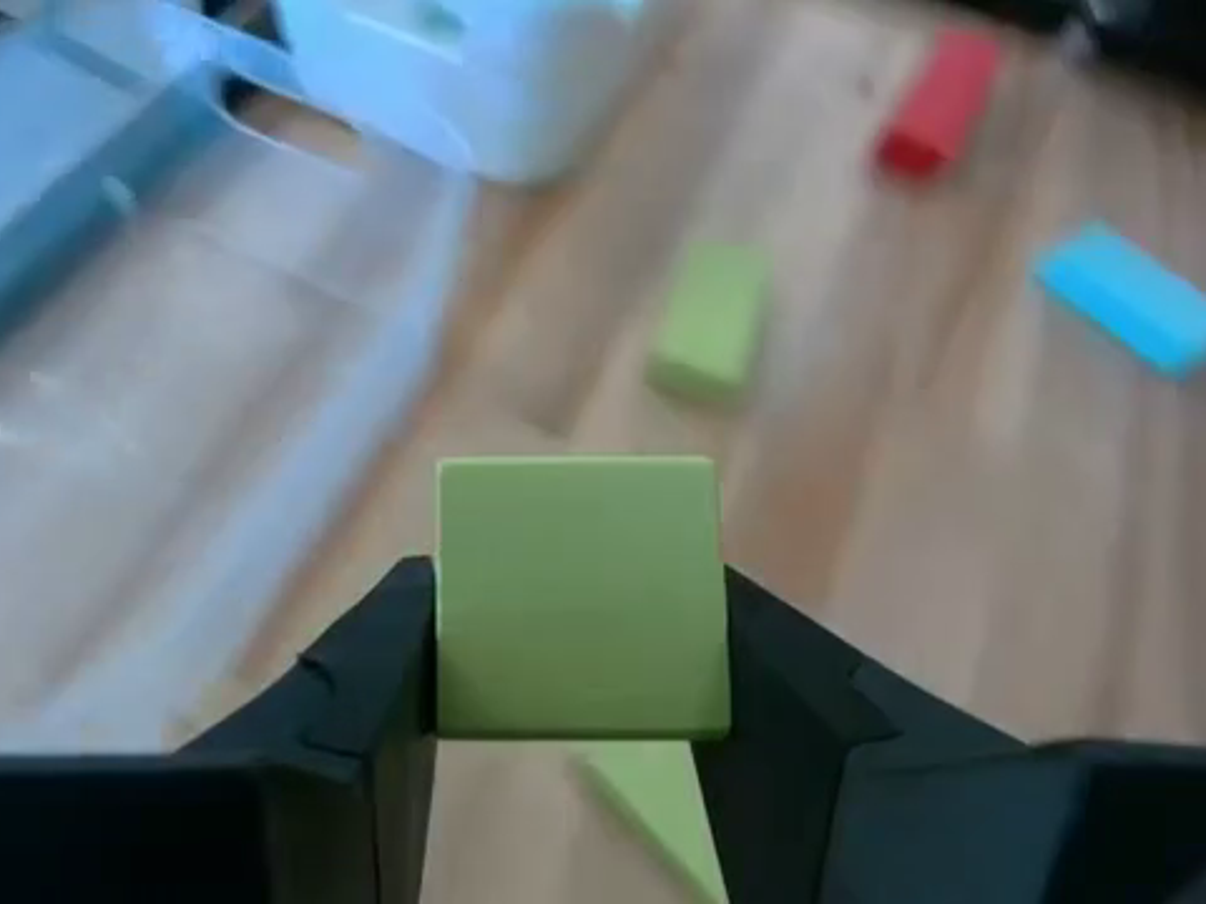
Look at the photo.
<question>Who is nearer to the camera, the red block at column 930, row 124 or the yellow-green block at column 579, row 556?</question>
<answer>the yellow-green block</answer>
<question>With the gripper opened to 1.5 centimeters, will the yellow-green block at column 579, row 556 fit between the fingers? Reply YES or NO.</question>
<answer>NO</answer>
